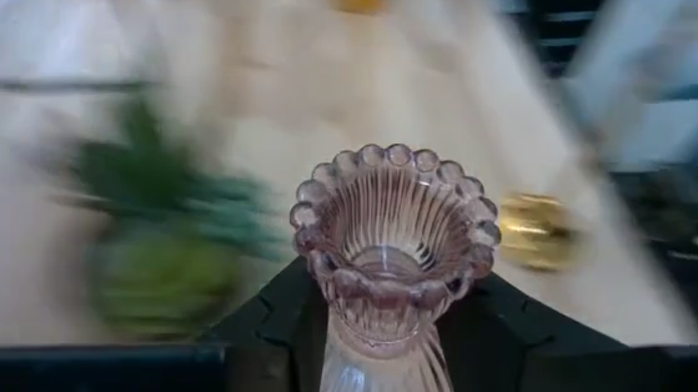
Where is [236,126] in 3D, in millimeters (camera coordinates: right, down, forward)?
(-110, -68, 394)

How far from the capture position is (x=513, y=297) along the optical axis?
0.248ft

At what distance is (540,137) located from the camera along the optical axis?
15.75 inches

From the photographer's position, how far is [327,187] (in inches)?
3.30

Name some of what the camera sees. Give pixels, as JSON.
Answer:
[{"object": "pale pink ribbed glass holder", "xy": [396, 231]}]

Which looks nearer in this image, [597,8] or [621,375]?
[621,375]

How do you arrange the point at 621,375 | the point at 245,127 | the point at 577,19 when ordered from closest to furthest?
the point at 621,375 < the point at 245,127 < the point at 577,19

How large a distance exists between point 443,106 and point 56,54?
0.43 m

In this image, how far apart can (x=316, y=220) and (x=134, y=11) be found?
0.55 meters

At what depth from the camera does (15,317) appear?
0.889 ft

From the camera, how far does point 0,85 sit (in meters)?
0.41

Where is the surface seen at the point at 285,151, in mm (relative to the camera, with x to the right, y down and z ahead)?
(-59, -41, 376)

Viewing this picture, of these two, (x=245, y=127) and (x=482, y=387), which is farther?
(x=245, y=127)

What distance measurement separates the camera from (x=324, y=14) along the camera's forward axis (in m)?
0.51

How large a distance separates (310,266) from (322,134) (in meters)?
0.32

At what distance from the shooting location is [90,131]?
14.98 inches

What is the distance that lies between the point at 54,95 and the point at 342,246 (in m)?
0.45

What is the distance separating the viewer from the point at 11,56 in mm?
437
